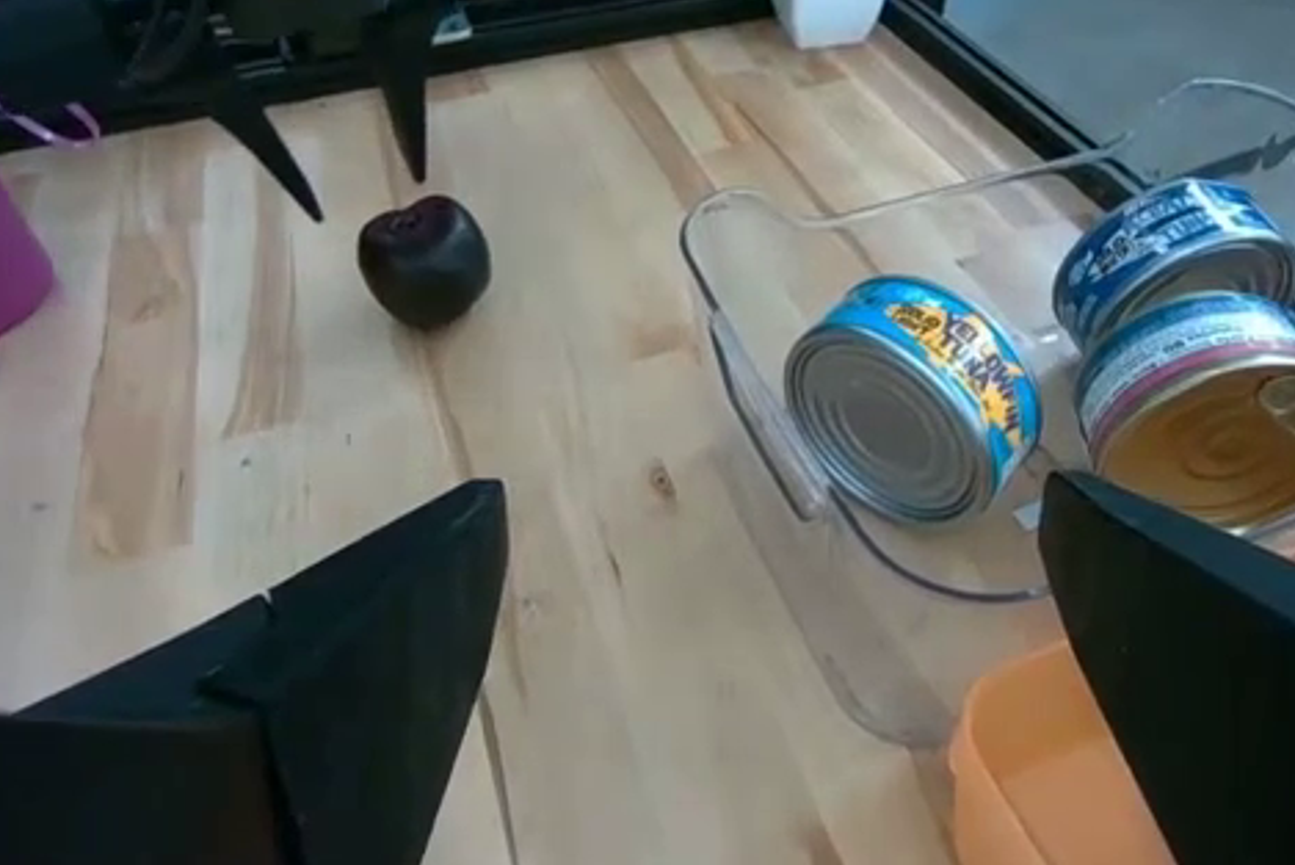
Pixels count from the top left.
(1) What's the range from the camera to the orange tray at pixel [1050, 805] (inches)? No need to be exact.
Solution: Roughly 10 inches
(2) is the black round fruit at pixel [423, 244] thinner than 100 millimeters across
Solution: Yes
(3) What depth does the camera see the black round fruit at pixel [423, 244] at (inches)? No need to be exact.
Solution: Roughly 15 inches
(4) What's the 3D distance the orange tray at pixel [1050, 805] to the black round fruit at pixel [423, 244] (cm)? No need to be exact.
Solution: Roughly 31 centimeters
